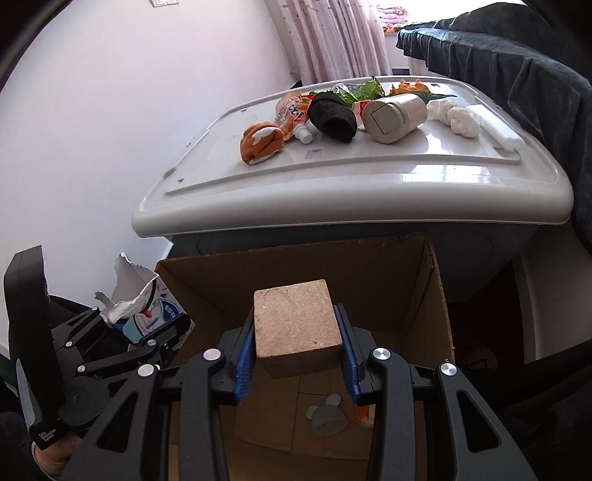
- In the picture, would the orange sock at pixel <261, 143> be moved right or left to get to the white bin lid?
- Right.
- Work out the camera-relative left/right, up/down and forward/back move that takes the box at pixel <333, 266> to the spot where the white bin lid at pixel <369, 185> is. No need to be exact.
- Right 0.02 metres, up 0.07 metres and back 0.07 metres.
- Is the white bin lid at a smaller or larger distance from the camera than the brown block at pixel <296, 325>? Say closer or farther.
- Farther.
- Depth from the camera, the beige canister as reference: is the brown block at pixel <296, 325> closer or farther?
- Closer.
